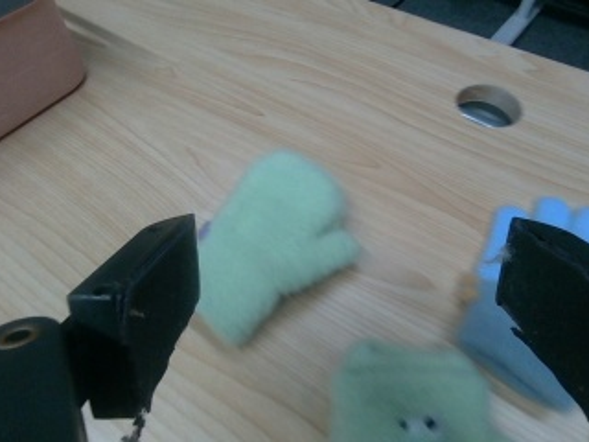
Is the green mitten at (x=277, y=242) further away from the camera than the surface at (x=345, y=197)? Answer: No
Which is at less depth: the surface at (x=192, y=253) or the surface at (x=497, y=267)? Reply in plain English. Answer: The surface at (x=192, y=253) is the nearer one.
Estimate depth: the surface at (x=499, y=146). Use m. Reply in plain English. Answer: 0.280 m or so.
Find the distance between the green mitten at (x=277, y=242) and the surface at (x=497, y=267). Use m. Reply in plain English. Answer: 0.124 m
In this image, which is closer: the surface at (x=223, y=266) or the surface at (x=78, y=122)? Reply in plain English. Answer: The surface at (x=223, y=266) is closest.
